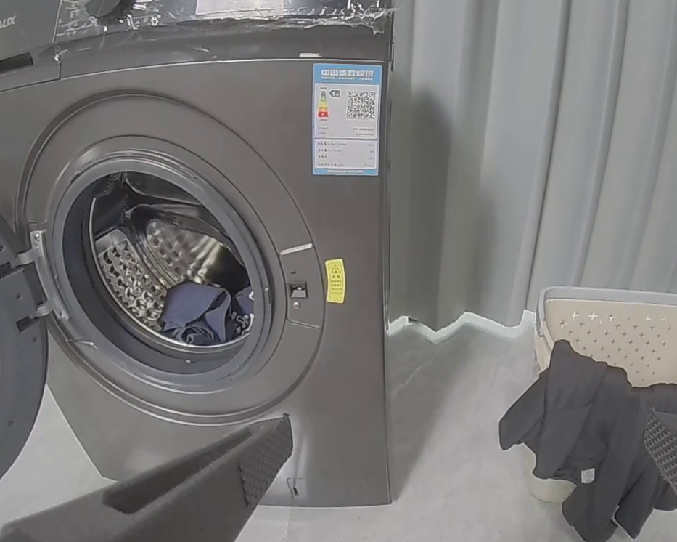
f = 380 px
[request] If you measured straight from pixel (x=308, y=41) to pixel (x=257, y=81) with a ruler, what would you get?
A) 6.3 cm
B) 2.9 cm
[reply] A)
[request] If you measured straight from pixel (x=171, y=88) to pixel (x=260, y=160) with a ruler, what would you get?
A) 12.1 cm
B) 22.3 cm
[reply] A)
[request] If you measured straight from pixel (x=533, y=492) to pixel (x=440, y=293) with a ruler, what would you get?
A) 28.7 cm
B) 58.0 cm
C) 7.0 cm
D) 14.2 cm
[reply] B)
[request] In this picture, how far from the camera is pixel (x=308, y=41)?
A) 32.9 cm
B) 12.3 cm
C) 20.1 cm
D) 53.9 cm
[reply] A)
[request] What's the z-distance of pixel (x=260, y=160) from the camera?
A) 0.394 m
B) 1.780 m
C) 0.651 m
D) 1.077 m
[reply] A)
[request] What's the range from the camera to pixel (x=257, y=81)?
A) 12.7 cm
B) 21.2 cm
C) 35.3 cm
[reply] C)
